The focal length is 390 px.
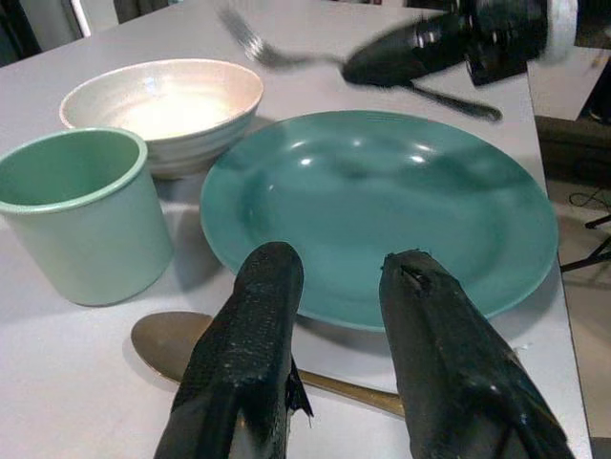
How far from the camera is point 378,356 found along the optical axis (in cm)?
21.3

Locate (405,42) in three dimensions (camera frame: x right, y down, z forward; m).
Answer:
(0.055, -0.106, 0.213)

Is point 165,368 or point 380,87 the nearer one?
point 165,368

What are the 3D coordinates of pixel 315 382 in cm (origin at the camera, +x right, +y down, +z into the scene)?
(0.5, 7.6, 20.1)

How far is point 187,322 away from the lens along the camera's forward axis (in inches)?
8.80

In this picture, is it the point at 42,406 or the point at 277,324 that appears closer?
the point at 277,324

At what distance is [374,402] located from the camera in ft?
0.635

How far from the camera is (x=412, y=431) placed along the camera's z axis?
7.6 cm

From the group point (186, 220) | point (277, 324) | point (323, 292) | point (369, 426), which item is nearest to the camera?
point (277, 324)

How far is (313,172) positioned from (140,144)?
14.2 centimetres

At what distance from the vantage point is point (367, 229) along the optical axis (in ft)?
0.915

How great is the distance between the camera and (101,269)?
0.726ft

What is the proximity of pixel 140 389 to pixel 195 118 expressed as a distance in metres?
0.261

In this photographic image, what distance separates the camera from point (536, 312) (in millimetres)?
232

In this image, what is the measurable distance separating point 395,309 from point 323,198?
223 mm

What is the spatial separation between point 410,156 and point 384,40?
0.133 meters

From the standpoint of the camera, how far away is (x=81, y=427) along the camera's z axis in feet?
0.618

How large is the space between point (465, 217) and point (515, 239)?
0.043 m

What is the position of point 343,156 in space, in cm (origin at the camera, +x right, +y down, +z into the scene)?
(3.2, -6.8, 34.0)

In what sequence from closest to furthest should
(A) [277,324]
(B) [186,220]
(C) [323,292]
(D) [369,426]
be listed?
(A) [277,324], (D) [369,426], (C) [323,292], (B) [186,220]

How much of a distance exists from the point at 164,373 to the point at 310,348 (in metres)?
0.078

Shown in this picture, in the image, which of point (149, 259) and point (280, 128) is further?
point (280, 128)

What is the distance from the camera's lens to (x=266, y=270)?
0.275 ft
